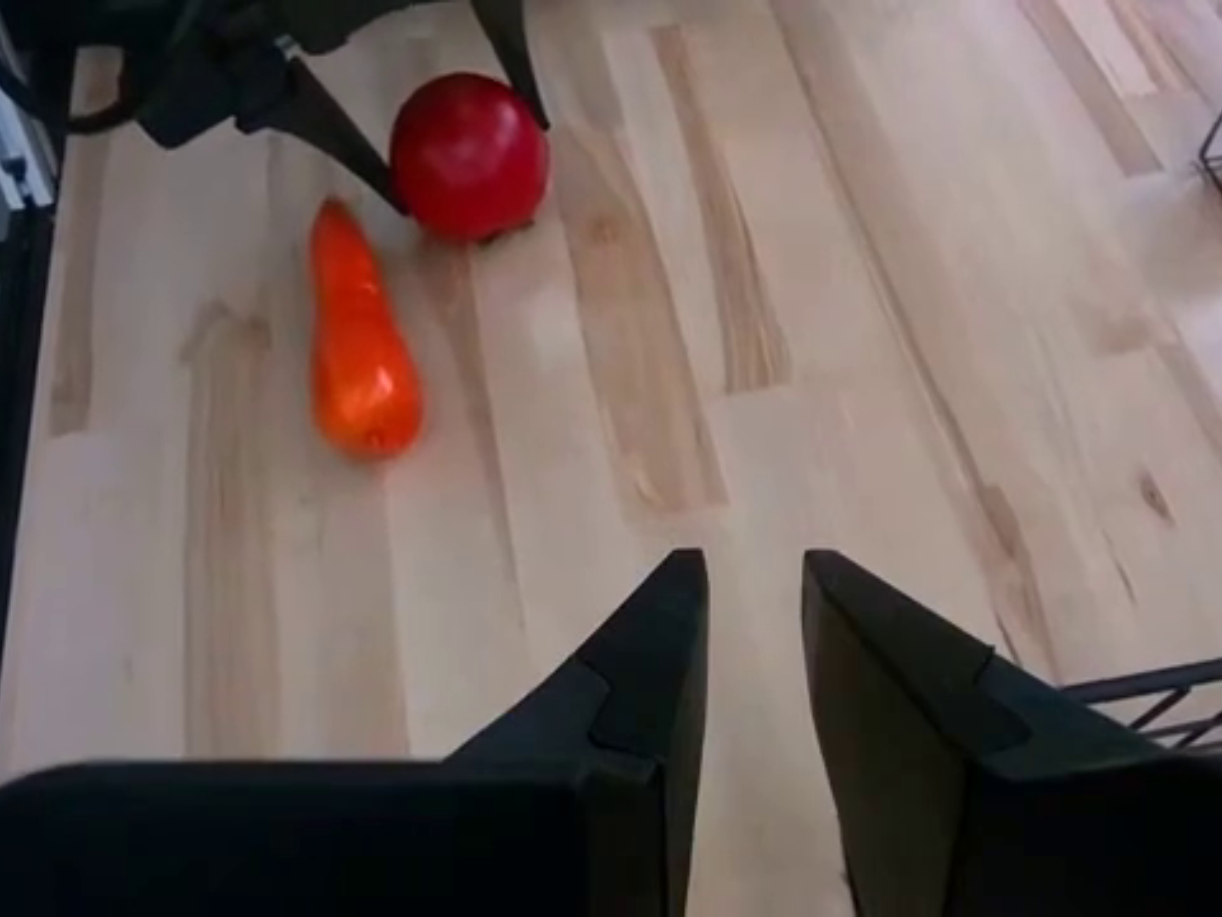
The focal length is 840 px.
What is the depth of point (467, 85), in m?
0.346
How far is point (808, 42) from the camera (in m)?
0.454
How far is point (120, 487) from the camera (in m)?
0.328
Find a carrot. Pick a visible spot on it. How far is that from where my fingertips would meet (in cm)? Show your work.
Where the fingertips would meet: pixel (775, 594), depth ≈ 10.9 cm
Carrot: pixel (355, 334), depth ≈ 32.1 cm
Forward = object depth − fingertip depth = 32.1 − 10.9 = 21.2 cm
Right of the fingertips ≈ -14.2 cm
Down from the fingertips ≈ -6.4 cm
Straight-line distance = √(forward² + right² + down²) = √(21.2² + (-14.2)² + (-6.4)²) = 26.3 cm
